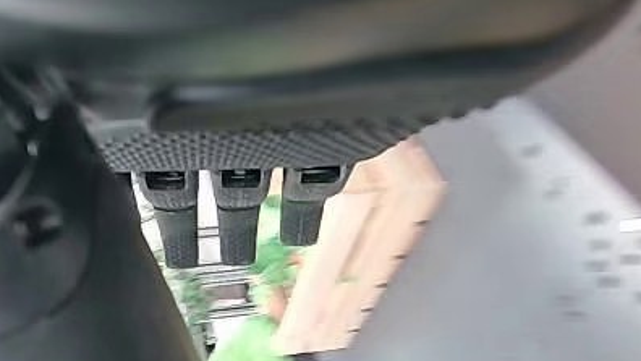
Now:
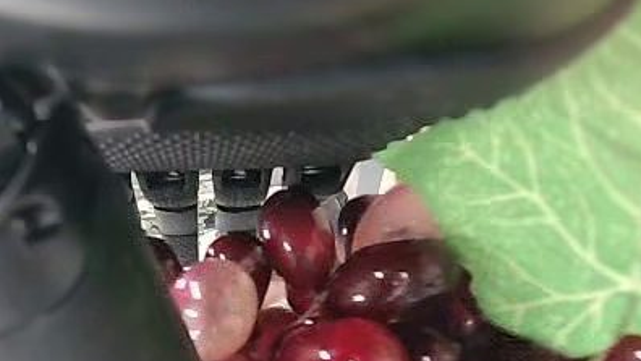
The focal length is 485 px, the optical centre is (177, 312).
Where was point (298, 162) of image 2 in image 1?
on the gripper
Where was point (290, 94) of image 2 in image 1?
on the gripper
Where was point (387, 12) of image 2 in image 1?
on the gripper
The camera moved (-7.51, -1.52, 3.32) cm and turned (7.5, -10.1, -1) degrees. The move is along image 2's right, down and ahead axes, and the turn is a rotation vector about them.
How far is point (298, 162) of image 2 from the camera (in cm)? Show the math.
Match in image 1: it moves with the camera, so can't triangulate
Depth by eye ~ 7.7 cm
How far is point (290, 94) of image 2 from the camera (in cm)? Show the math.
Match in image 1: it moves with the camera, so can't triangulate
Depth by eye ~ 5.3 cm
